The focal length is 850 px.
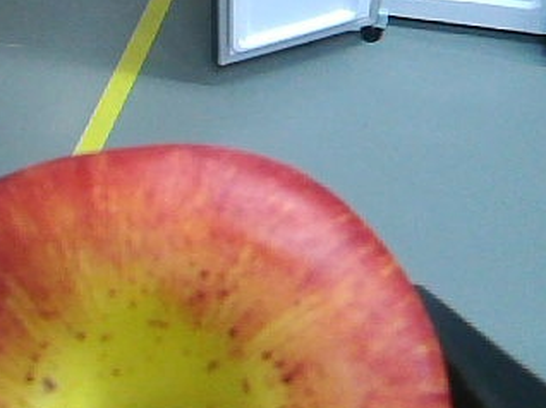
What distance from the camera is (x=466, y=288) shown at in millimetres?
1524

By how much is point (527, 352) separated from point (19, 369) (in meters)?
1.45

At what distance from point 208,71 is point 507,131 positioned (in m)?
0.63

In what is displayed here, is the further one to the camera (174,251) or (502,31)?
(502,31)

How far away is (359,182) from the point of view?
1670 millimetres

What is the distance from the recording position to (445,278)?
1.53m

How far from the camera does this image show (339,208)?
9.8 cm

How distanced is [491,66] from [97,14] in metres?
0.91

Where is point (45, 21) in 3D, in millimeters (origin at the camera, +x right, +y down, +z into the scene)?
(-547, -441, 1972)

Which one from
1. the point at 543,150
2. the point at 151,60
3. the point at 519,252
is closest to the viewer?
the point at 519,252

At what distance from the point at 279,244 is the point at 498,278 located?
4.927 ft

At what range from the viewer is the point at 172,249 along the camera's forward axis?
0.294 feet

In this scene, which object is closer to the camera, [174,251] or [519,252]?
[174,251]

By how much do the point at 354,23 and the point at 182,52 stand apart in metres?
0.39

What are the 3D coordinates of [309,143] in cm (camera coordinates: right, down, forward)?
(7.3, -12.4, 173.3)

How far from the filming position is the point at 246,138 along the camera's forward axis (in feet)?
5.70

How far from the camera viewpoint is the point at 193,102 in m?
1.80

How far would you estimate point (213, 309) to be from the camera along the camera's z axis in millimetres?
89

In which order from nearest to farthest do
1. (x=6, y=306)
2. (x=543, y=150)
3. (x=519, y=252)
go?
1. (x=6, y=306)
2. (x=519, y=252)
3. (x=543, y=150)

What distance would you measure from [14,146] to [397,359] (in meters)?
1.71

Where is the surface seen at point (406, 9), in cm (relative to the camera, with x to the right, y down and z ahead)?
(30.0, -44.4, 195.3)

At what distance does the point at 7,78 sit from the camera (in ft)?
6.04

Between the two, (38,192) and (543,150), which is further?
(543,150)
